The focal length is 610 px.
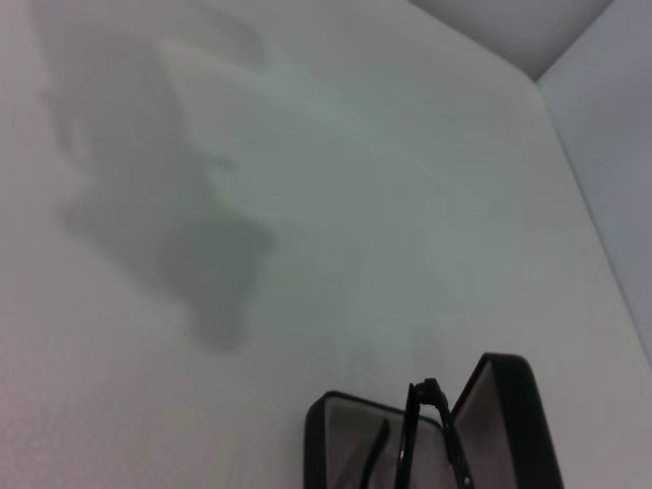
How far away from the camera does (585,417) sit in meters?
0.36

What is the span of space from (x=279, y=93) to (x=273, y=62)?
2.8 cm

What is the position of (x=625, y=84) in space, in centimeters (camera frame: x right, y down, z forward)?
(25.5, -14.2, 54.4)

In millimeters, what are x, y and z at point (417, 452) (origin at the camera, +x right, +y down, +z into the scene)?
(35, 87, 262)

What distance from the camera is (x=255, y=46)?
390 mm

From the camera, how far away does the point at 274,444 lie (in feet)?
0.78

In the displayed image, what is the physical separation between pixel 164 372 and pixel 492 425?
0.12 meters

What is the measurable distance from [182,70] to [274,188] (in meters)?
0.08

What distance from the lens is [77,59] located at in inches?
11.66

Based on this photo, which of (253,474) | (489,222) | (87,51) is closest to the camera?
(253,474)

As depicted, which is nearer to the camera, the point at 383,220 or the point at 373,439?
the point at 373,439

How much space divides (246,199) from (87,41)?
0.360ft

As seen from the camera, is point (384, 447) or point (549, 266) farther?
point (549, 266)

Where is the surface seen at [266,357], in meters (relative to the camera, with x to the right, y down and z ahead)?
(-0.028, 0.046, 0.259)

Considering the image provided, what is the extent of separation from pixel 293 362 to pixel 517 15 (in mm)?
500

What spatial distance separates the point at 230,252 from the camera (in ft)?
0.92

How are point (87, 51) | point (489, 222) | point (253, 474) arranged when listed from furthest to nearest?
1. point (489, 222)
2. point (87, 51)
3. point (253, 474)

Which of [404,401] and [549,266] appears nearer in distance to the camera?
[404,401]

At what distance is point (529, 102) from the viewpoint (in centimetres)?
60.8

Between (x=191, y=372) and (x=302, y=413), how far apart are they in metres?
0.05

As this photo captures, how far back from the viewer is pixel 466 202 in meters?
0.43

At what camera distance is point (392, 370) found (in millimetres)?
295

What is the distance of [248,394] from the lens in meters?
0.24
